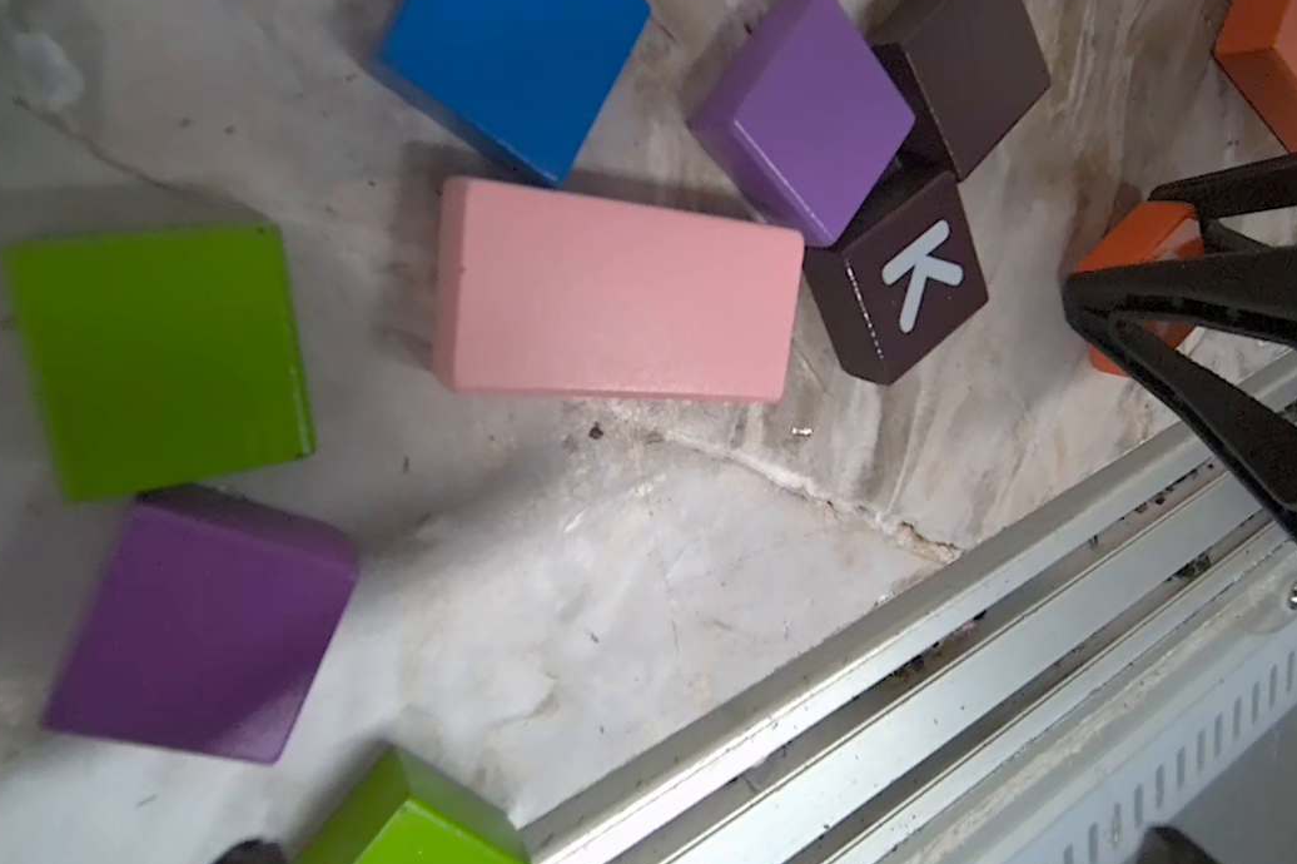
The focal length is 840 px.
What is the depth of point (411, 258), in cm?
13.1
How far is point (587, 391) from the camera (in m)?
0.135
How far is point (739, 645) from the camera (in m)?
0.181
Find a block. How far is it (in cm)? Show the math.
Location: (160, 326)
Edge pixels: (139, 232), (182, 483)
Apparent size = sqrt((182 - 139)**2 + (483 - 232)**2) = 255 px
Real size ~ 3.0 cm
Distance = focal length * real size / apparent size = 840 * 3.0 / 255 = 9.9 cm
